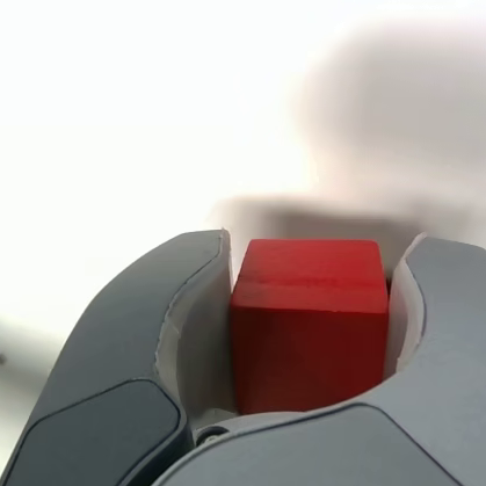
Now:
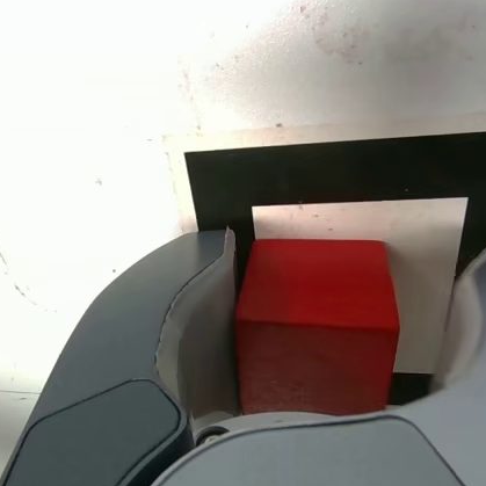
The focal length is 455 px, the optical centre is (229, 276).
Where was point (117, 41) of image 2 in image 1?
[238, 188]
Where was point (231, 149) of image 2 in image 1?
hidden
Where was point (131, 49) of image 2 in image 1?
[246, 194]
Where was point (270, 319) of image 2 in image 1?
moved
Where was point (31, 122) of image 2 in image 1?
[165, 218]
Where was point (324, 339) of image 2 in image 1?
moved
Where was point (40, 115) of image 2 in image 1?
[172, 215]
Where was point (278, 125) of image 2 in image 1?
hidden
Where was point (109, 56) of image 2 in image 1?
[231, 195]
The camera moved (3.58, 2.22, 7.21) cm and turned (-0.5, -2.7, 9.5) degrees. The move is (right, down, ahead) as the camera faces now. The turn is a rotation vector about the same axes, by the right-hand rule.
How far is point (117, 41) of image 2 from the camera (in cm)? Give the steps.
Match in image 1: (238, 188)
Lens distortion: small
Corrected for the turn = (238, 188) rotated by (0.5, 2.7, -9.5) degrees = (244, 182)
Parallax in y = 182 - 41 = 141 px
Pixels from centre = 182 - 276 = -94 px
Depth = (focal length * move down - pixels from centre * move ahead) / parallax = (455 * 2.22 - (-94) * 7.21) / 141 = (1010.1 - (-677.74)) / 141 = 1687.84 / 141 = 12.0 cm
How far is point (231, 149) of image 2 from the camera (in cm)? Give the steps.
Match in image 1: hidden, so can't triangulate
Depth by eye: about 12.9 cm
